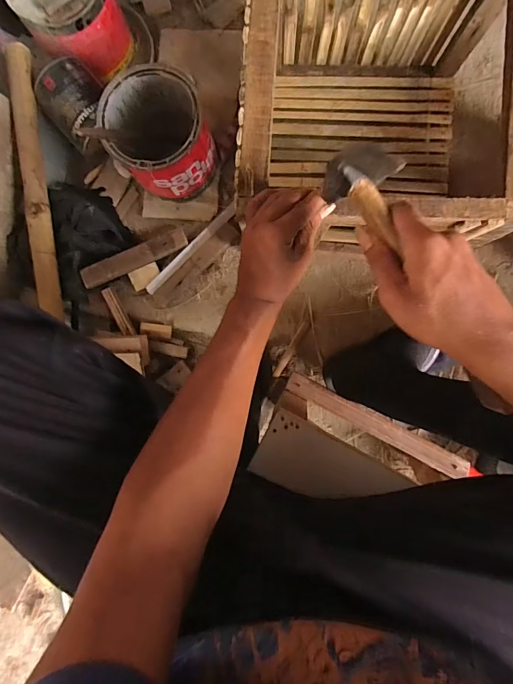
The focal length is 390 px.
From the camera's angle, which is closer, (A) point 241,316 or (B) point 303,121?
(A) point 241,316

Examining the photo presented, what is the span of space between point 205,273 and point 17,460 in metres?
0.437

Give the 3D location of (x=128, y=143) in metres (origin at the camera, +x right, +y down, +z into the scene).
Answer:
(-0.207, -0.321, 0.590)

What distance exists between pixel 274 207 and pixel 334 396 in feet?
1.157

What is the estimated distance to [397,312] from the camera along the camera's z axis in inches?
11.72

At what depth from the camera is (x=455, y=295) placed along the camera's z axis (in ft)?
0.900

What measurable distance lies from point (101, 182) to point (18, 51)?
0.225 m

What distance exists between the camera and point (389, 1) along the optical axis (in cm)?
48.3

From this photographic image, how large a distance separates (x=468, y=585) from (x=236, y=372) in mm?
282

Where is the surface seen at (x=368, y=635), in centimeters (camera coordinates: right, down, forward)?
(7.3, 19.1, 28.1)

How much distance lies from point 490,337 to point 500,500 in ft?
0.677

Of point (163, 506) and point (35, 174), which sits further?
point (35, 174)

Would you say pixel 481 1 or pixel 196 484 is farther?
pixel 481 1

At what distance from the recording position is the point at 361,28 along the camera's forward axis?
52.8 centimetres

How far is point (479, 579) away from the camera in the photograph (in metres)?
0.380

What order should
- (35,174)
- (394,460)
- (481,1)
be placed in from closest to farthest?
1. (481,1)
2. (35,174)
3. (394,460)

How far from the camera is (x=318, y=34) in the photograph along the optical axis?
544mm

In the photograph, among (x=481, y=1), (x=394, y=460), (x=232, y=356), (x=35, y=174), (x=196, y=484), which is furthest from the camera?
(x=394, y=460)

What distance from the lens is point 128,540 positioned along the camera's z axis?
0.839 feet

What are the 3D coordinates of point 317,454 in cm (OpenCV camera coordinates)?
(7.5, 13.8, 50.6)

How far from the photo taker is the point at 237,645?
11.89 inches

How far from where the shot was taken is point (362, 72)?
612mm

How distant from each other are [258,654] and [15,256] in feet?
2.218
